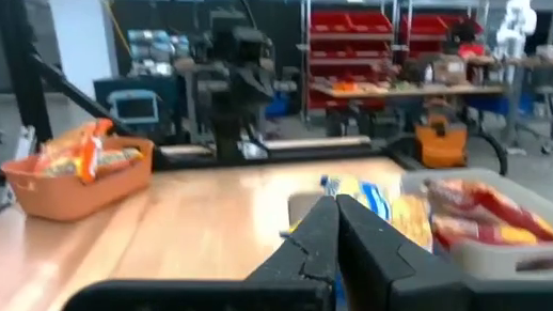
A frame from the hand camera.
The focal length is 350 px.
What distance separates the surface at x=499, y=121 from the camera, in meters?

~3.569 meters.

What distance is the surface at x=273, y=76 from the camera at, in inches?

~22.5 inches.

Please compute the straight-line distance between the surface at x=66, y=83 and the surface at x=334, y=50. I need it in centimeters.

~405.8 centimeters.

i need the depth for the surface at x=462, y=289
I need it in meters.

~0.036 meters.

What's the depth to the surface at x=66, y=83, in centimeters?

~66.9 centimeters.

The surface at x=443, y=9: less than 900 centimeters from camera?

Yes.

